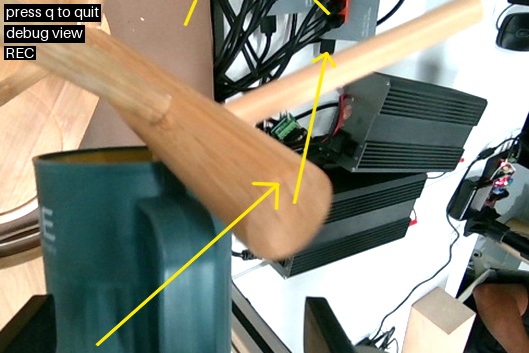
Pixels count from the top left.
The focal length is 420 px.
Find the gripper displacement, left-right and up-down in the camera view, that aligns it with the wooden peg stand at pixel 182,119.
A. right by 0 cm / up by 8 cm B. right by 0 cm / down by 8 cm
A
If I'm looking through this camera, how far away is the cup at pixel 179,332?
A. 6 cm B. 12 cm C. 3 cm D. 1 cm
B
